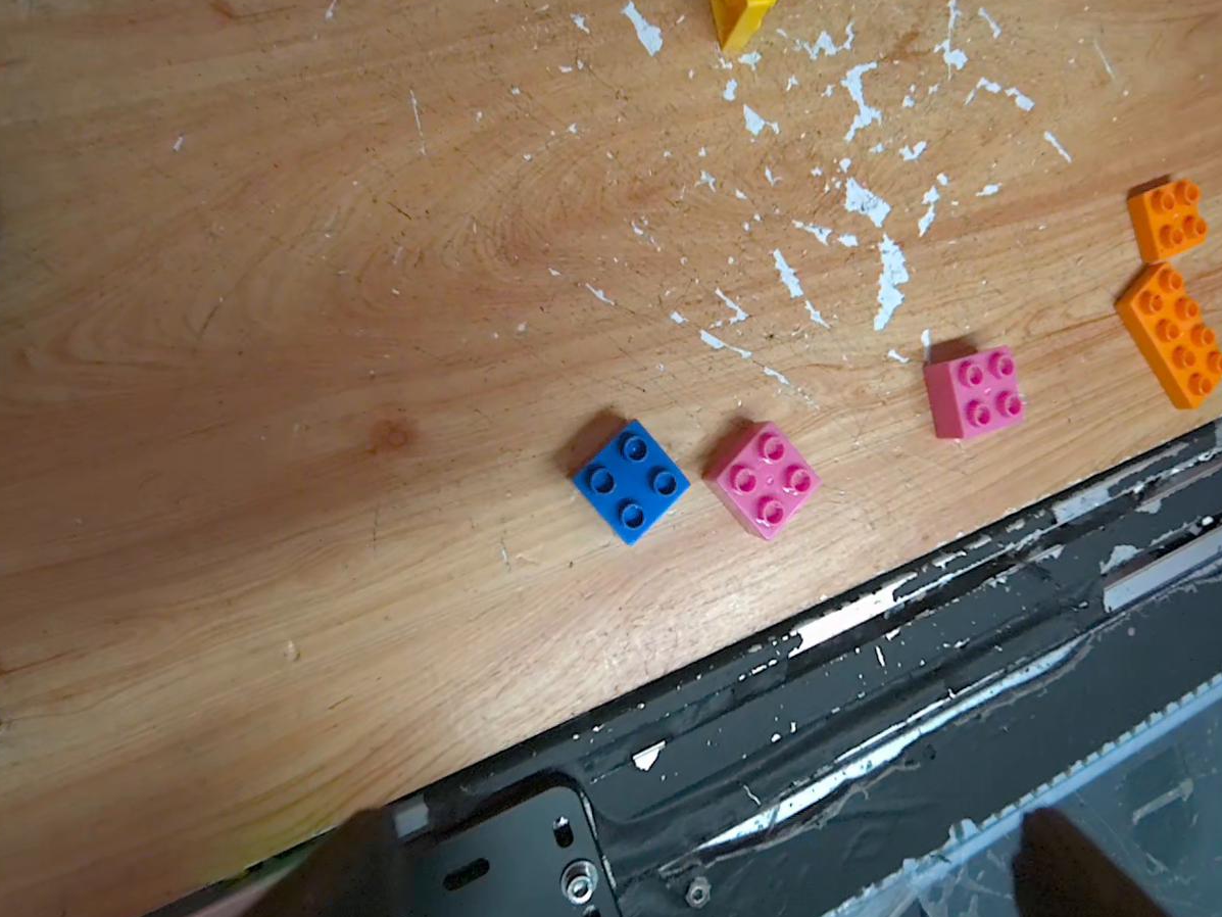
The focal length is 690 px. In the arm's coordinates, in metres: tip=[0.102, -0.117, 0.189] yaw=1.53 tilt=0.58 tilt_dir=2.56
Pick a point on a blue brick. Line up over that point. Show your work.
Blue brick: pixel (632, 482)
Going straight down, the gripper lands at: (554, 605)
Offset right in the picture ≈ 0.026 m
Offset up in the picture ≈ 0.044 m
Picture right, in the arm's axes = (cos(yaw), sin(yaw)) = (cos(1.53), sin(1.53)) = (0.041, 0.999)
Picture up, in the arm's axes = (-sin(yaw), cos(yaw)) = (-0.999, 0.041)
Move = offset right * picture right + offset up * picture up = 0.026 * (0.041, 0.999) + 0.044 * (-0.999, 0.041) = (-0.043, 0.028) m
New position = tip + move = (0.102, -0.117) + (-0.043, 0.028) = (0.059, -0.089) m
Distance to move = sqrt((-0.043)^2 + 0.028^2) = 0.051 m
Lined up already (within 0.02 m)? 0.051 >= 0.02, so no
